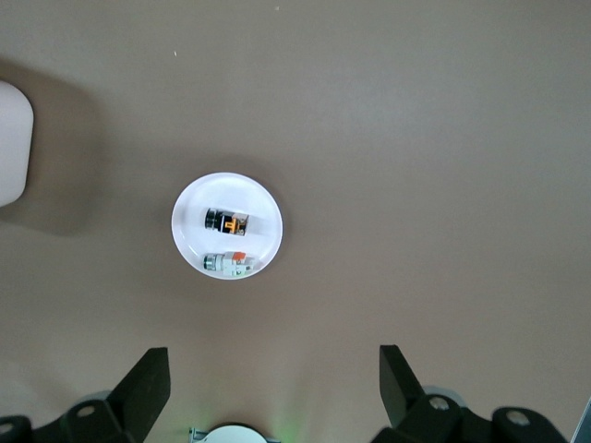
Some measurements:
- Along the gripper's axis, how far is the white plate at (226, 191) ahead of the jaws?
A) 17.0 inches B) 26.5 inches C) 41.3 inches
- A
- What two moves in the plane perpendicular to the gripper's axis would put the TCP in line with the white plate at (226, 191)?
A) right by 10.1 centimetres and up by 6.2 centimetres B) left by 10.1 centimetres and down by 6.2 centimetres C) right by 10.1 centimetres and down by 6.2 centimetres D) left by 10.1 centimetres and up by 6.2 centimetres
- D
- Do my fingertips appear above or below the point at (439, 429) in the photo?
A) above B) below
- A
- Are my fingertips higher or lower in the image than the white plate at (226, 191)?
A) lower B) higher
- A
